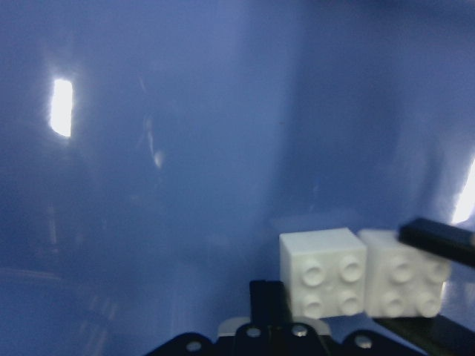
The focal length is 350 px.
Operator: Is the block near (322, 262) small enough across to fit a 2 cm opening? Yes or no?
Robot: no
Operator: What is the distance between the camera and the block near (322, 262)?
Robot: approx. 144 mm
